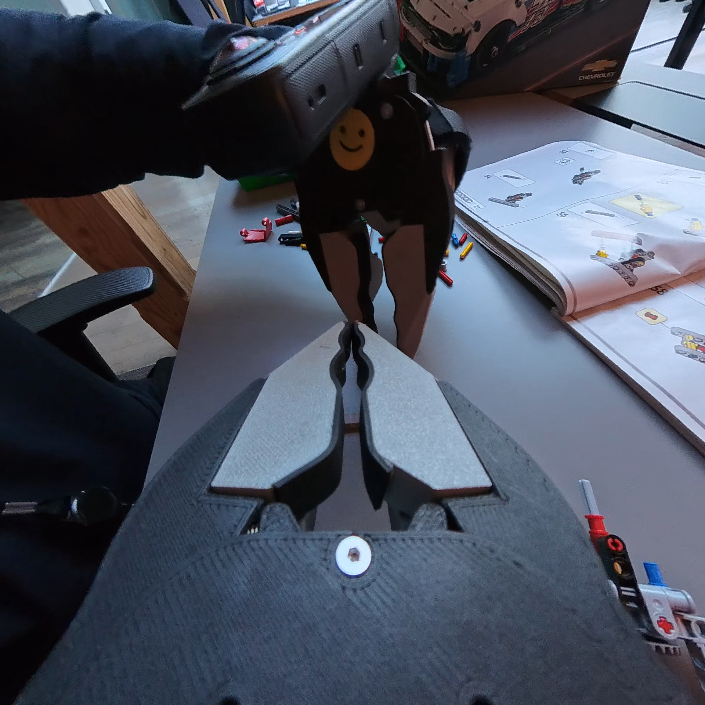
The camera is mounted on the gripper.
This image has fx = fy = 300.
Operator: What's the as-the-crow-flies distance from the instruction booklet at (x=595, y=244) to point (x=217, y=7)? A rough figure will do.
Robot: Roughly 426 centimeters
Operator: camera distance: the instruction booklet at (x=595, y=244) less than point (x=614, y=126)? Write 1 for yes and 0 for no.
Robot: 1
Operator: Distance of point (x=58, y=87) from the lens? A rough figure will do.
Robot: Roughly 21 centimeters
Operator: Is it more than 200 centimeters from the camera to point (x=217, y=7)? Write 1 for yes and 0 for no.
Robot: 1
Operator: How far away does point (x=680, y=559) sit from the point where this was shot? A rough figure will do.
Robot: Roughly 14 centimeters
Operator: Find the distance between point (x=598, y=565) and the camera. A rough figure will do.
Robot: Roughly 5 centimeters
